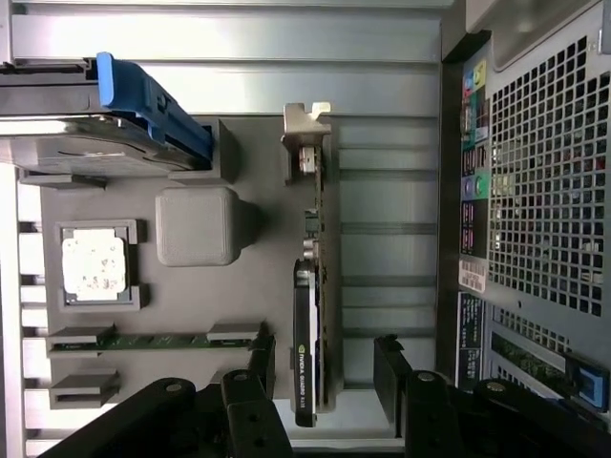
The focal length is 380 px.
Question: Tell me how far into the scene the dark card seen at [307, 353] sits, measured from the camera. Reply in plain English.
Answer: The distance between the camera and the dark card seen at [307, 353] comes out to 8.0 inches.

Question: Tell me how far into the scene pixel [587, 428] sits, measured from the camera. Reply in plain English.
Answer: The distance between the camera and pixel [587, 428] comes out to 3.1 inches.

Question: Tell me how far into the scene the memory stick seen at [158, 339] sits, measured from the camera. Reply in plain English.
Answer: The distance between the camera and the memory stick seen at [158, 339] comes out to 10.5 inches.

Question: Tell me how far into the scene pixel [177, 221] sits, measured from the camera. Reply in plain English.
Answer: The distance between the camera and pixel [177, 221] comes out to 5.3 inches.

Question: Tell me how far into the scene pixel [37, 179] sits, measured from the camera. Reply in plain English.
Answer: The distance between the camera and pixel [37, 179] comes out to 9.3 inches.

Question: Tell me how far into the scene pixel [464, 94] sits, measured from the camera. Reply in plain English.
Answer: The distance between the camera and pixel [464, 94] comes out to 10.1 inches.

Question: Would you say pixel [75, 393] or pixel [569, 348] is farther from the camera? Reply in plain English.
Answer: Of the pair pixel [75, 393] and pixel [569, 348], the one farther out is pixel [75, 393].

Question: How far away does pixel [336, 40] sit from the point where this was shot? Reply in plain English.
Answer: Pixel [336, 40] lies at roughly 10.7 inches from the camera.

